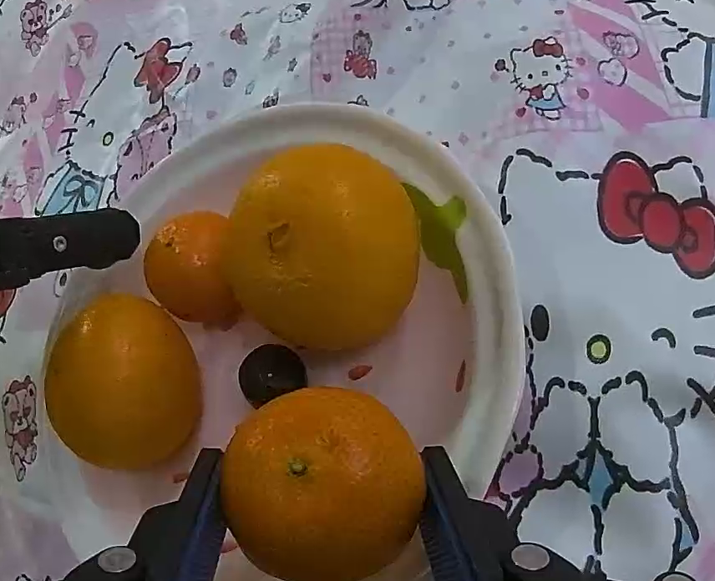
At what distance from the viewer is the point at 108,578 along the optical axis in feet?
0.202

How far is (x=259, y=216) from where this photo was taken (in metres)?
0.144

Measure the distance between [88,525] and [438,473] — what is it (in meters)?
0.146

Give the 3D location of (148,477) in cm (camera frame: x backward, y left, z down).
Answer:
(-18.4, 8.3, 7.4)

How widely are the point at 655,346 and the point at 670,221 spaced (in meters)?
0.039

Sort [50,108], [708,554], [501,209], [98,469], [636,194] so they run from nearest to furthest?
[708,554]
[636,194]
[501,209]
[98,469]
[50,108]

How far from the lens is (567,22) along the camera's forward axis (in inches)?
6.82

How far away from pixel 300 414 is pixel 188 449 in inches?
4.25

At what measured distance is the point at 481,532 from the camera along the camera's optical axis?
0.080 meters

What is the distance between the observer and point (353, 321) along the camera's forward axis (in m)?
0.146

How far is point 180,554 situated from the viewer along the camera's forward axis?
70mm

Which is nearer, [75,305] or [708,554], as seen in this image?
[708,554]

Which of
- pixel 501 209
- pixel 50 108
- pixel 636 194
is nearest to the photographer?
pixel 636 194

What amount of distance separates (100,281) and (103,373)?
0.077 m

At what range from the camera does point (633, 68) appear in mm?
154

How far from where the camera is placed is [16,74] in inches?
13.40

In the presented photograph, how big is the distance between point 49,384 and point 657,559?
0.656 ft

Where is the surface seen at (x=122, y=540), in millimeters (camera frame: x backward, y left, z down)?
(-162, 87, 93)

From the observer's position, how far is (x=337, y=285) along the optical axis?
13.8cm

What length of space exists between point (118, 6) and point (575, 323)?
0.354 metres

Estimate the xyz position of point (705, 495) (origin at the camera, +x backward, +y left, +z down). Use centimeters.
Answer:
(-10.4, -9.2, 5.0)

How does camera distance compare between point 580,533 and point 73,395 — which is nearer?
point 580,533
